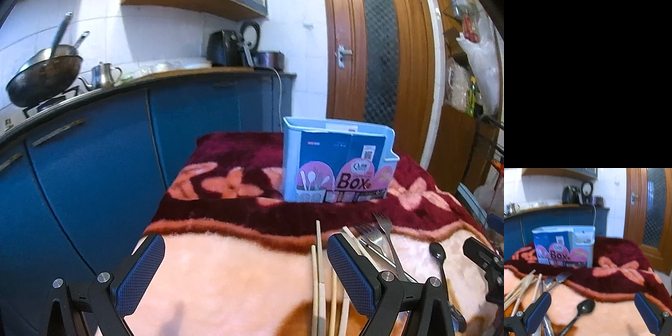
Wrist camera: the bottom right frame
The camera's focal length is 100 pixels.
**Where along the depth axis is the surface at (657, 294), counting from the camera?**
Approximately 17.2 cm.

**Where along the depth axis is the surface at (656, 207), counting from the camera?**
Approximately 99.7 cm.

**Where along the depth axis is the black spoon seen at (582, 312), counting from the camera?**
Approximately 14.6 cm.

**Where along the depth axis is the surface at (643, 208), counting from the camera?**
Approximately 110.7 cm.

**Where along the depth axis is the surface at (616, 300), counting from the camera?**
Approximately 17.4 cm.

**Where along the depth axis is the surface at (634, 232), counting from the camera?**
Approximately 131.0 cm.

